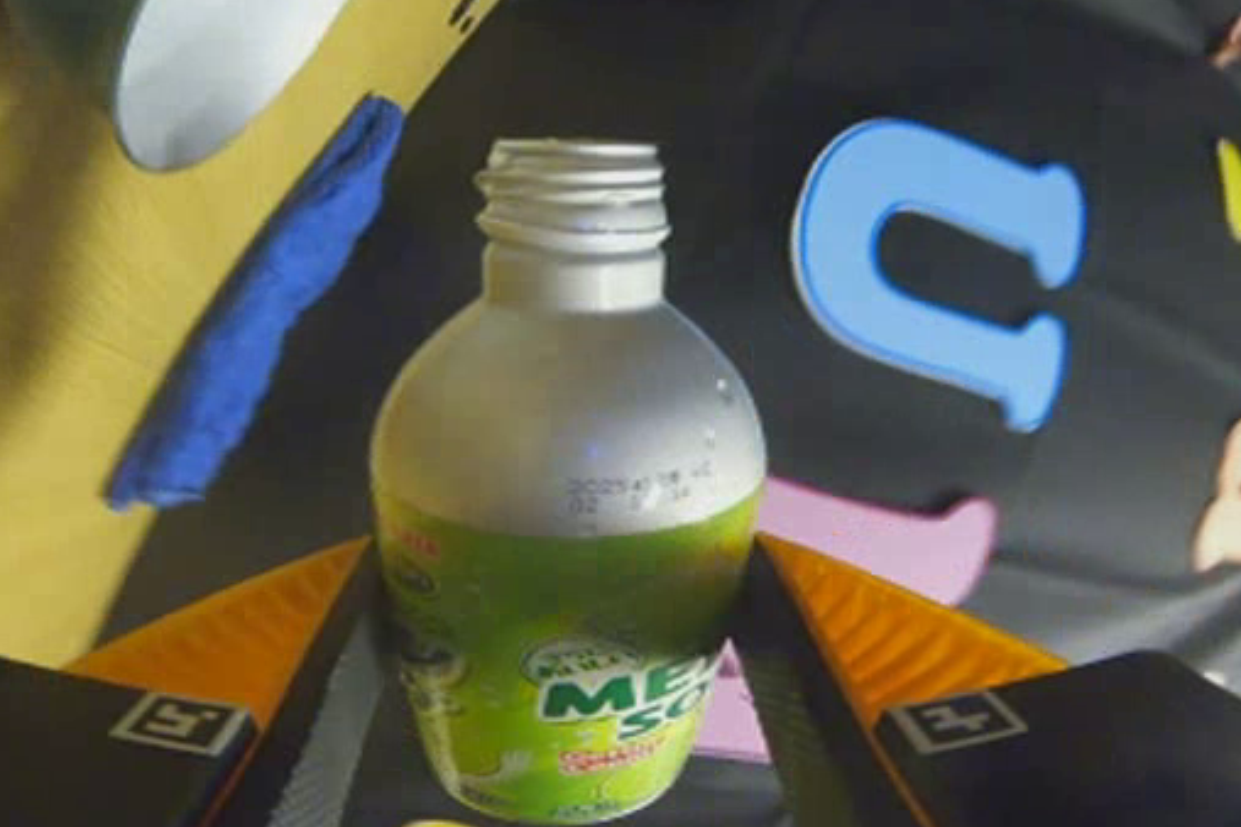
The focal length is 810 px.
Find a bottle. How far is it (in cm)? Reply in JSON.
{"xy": [564, 429], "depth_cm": 10.7}
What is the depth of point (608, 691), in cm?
11.5
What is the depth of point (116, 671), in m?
0.09
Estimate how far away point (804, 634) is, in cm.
10.8
